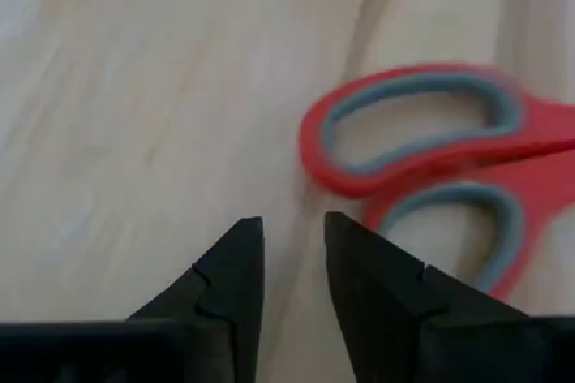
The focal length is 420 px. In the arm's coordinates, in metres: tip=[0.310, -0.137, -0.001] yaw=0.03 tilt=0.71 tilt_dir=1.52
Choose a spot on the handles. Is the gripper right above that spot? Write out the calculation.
Handles: at (425, 155)
Going straight down, the gripper lands at: (284, 235)
Offset right in the picture ~ 0.042 m
Offset up in the picture ~ 0.022 m
Picture right, in the arm's axes = (cos(yaw), sin(yaw)) = (cos(0.03), sin(0.03)) = (1.000, 0.030)
Picture up, in the arm's axes = (-sin(yaw), cos(yaw)) = (-0.030, 1.000)
Move = offset right * picture right + offset up * picture up = 0.042 * (1.000, 0.030) + 0.022 * (-0.030, 1.000) = (0.041, 0.023) m
Target = tip + move = (0.310, -0.137) + (0.041, 0.023) = (0.351, -0.114) m
Length of the move = sqrt(0.041**2 + 0.023**2) = 0.047 m
Lined up (within 0.02 m)? 0.047 >= 0.02, so no
